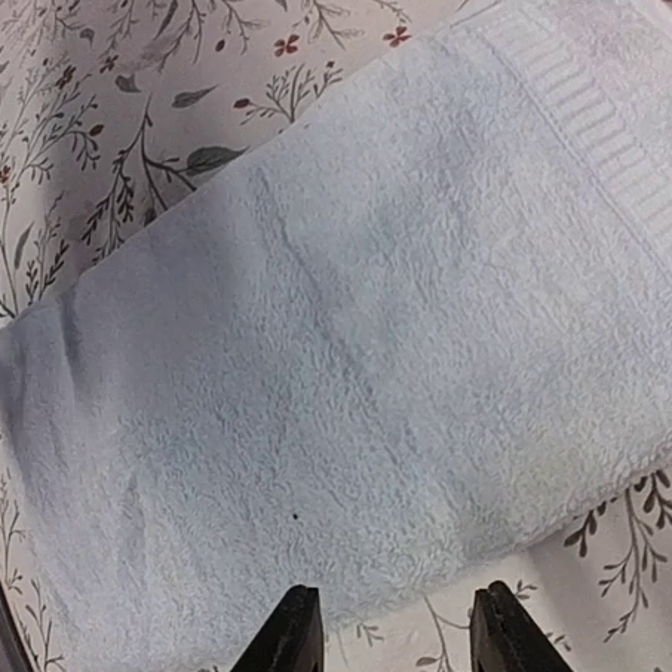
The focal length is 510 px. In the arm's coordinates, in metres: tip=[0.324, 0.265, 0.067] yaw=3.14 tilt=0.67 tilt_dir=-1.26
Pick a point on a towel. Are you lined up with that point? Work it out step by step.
Towel: pixel (546, 239)
Spot straight below the gripper: (434, 557)
Gap right in the picture ≈ 0.039 m
Gap up in the picture ≈ 0.094 m
Picture right, in the arm's axes = (cos(yaw), sin(yaw)) = (cos(3.14), sin(3.14)) = (-1.000, 0.002)
Picture up, in the arm's axes = (-sin(yaw), cos(yaw)) = (-0.002, -1.000)
Move = gap right * picture right + gap up * picture up = 0.039 * (-1.000, 0.002) + 0.094 * (-0.002, -1.000) = (-0.039, -0.094) m
Target = tip + move = (0.324, 0.265) + (-0.039, -0.094) = (0.285, 0.171) m
Distance to move = sqrt((-0.039)^2 + (-0.094)^2) = 0.102 m
Lined up (within 0.02 m)? 0.102 >= 0.02, so no
